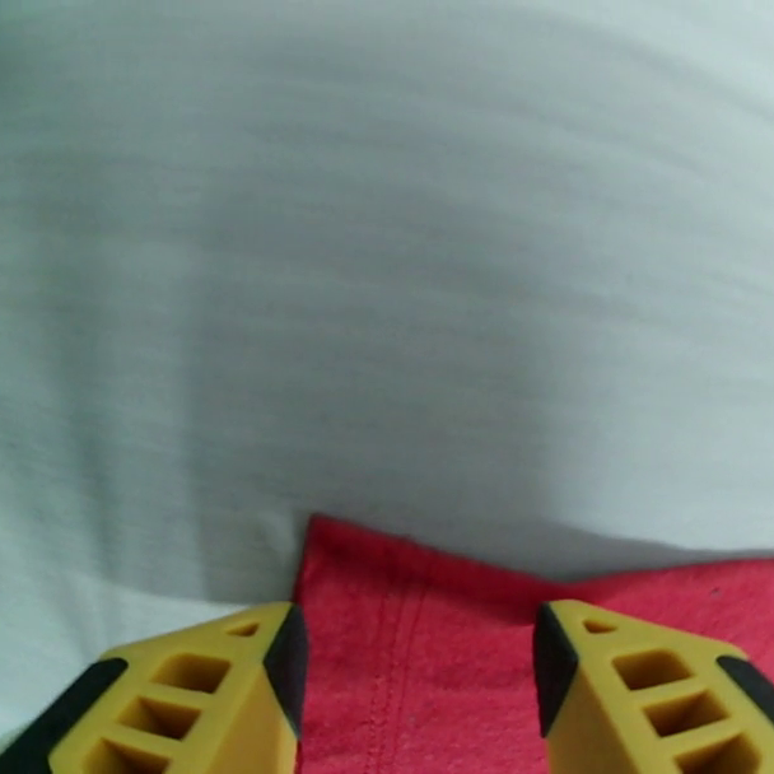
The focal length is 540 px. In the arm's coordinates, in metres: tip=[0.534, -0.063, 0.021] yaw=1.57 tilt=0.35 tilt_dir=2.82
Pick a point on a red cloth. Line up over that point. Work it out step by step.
Red cloth: pixel (419, 670)
Spot straight below the gripper: (406, 618)
Gap right in the image: about 0.003 m
Gap up in the image: about -0.015 m
Image right, in the arm's axes = (cos(yaw), sin(yaw)) = (cos(1.57), sin(1.57)) = (0.001, 1.000)
Image up, in the arm's axes = (-sin(yaw), cos(yaw)) = (-1.000, 0.001)
Move = gap right * image right + gap up * image up = 0.003 * (0.001, 1.000) + (-0.015) * (-1.000, 0.001) = (0.015, 0.003) m
Goal = tip + move = (0.534, -0.063) + (0.015, 0.003) = (0.549, -0.060) m
Length of the move = sqrt(0.015^2 + 0.003^2) = 0.015 m
Lined up already (within 0.02 m)? 0.015 < 0.02, so yes
